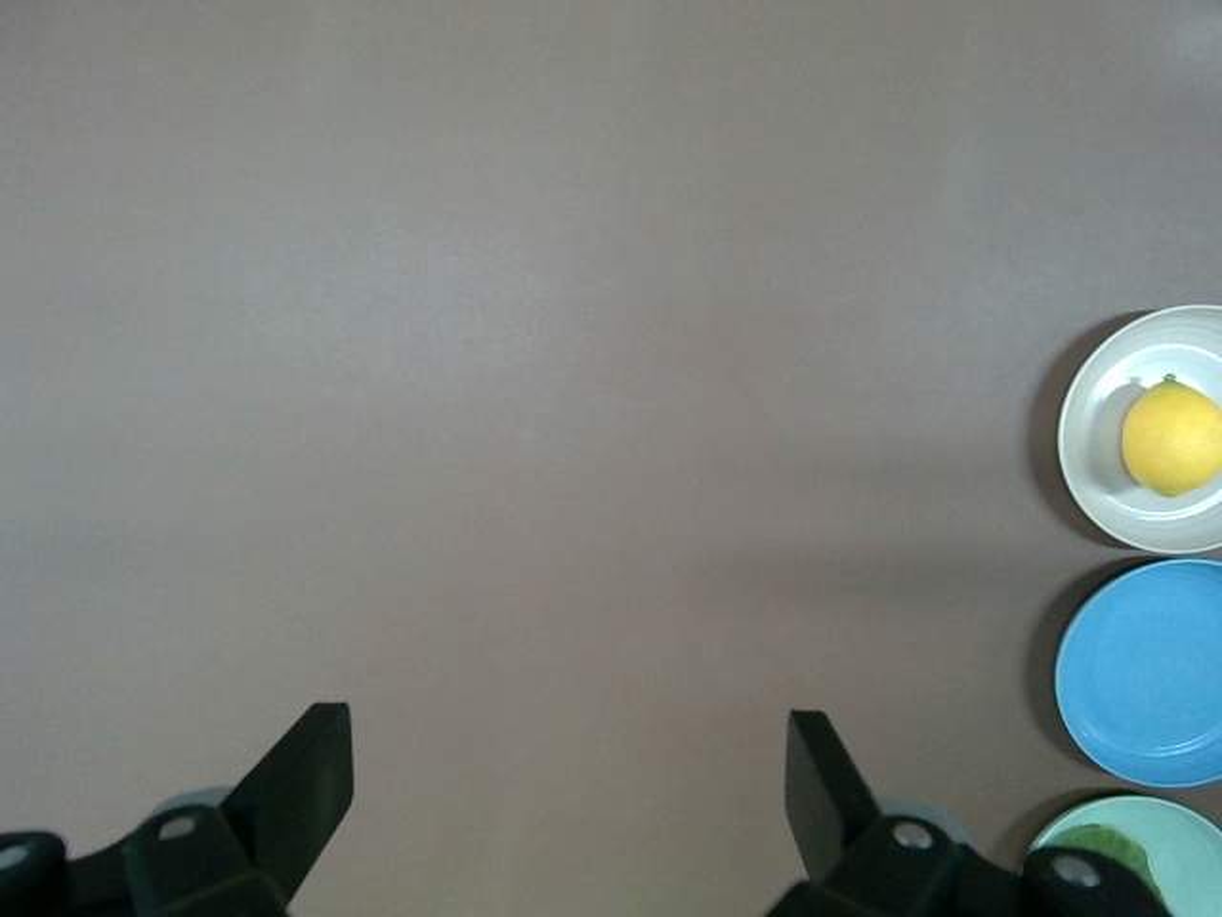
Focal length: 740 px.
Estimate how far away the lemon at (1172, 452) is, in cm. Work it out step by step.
Physical size ≈ 9.3 cm
Edges: (1172, 375), (1172, 495)
Size in pixels = 495 − 375 = 120 px
Depth = focal length × physical size / size in pixels = 740 × 9.3 / 120 = 57.4 cm
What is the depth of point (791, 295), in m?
0.602
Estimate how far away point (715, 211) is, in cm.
59.6
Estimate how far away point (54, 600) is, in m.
0.660
